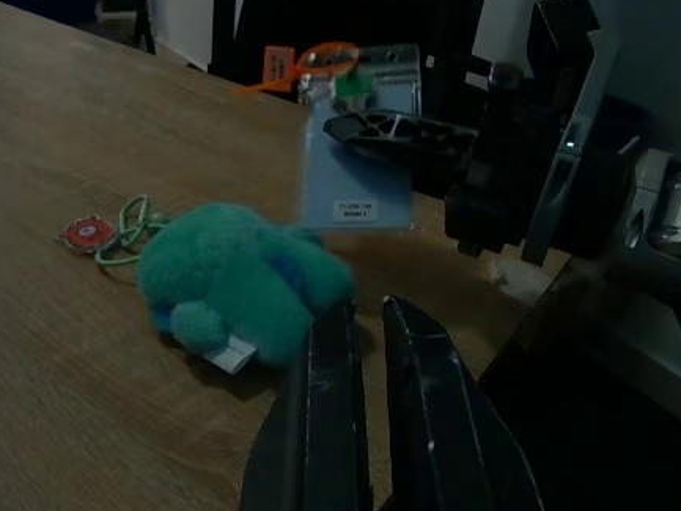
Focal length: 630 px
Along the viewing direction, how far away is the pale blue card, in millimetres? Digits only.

310

